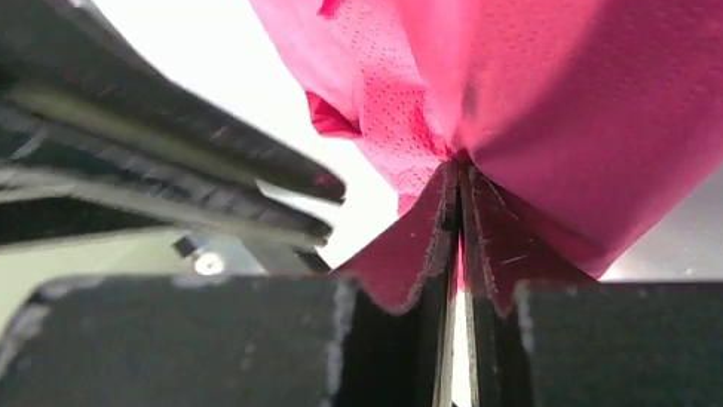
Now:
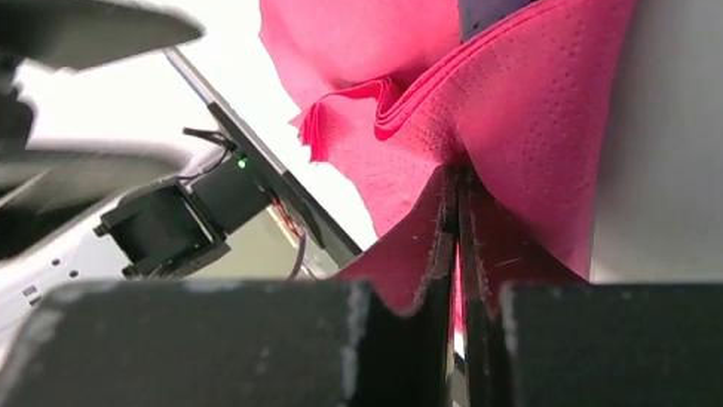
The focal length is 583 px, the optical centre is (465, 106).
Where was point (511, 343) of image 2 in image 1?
on the gripper
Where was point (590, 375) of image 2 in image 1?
on the gripper
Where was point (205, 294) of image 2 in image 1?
on the gripper
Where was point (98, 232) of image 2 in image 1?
out of view
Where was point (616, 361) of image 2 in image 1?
on the gripper
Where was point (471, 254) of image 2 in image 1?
on the gripper
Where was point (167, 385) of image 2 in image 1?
on the gripper
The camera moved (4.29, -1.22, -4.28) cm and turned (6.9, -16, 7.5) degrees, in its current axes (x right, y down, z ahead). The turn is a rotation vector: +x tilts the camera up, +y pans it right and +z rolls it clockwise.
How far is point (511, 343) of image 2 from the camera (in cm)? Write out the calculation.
Match in image 1: it moves with the camera, so can't triangulate
Estimated depth ≈ 3.3 cm
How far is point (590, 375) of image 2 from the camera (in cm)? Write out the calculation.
Match in image 1: it moves with the camera, so can't triangulate
Estimated depth ≈ 3.1 cm
